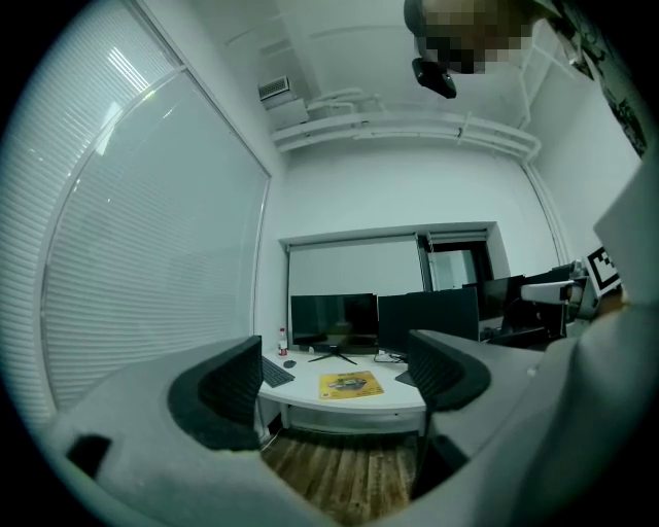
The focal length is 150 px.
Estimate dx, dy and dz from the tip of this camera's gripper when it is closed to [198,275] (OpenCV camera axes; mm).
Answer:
(-715, 17, 550)

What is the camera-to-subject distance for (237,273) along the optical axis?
3.128 ft

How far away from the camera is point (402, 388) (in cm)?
54.6

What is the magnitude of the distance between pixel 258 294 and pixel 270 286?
0.17 meters

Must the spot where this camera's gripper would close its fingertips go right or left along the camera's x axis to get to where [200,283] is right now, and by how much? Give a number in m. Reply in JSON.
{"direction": "left", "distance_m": 0.712}

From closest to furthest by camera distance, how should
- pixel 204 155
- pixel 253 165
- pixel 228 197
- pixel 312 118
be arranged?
pixel 204 155, pixel 228 197, pixel 253 165, pixel 312 118

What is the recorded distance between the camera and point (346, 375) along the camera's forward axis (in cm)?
73.9

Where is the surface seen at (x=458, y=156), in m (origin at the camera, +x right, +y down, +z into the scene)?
(1.446, -1.218, 1.302)

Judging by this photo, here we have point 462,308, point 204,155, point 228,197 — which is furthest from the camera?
point 228,197

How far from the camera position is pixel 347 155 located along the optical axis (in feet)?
5.20

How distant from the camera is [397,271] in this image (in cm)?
130.7

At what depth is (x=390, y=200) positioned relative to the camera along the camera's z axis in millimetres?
1326

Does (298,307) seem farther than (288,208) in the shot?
No

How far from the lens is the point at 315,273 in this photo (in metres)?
1.45

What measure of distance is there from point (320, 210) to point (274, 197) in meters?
0.48

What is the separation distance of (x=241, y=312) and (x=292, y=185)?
1.39 metres

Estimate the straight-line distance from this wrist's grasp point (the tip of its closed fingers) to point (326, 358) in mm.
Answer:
1086

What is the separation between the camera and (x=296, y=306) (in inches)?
42.36

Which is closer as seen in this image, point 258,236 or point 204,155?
point 204,155

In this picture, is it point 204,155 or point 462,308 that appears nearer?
point 462,308

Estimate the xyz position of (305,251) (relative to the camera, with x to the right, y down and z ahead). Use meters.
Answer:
(-0.283, -0.101, 1.528)

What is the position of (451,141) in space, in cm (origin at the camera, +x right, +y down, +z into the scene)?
(148.5, -152.2, 137.9)

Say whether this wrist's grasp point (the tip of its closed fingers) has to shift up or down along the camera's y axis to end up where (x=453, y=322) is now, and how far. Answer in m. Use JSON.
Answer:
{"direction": "down", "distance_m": 0.195}

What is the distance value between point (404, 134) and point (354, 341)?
1957 millimetres

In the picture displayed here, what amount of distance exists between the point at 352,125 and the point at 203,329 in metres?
2.10

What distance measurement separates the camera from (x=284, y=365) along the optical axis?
0.82m

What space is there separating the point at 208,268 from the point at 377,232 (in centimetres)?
128.6
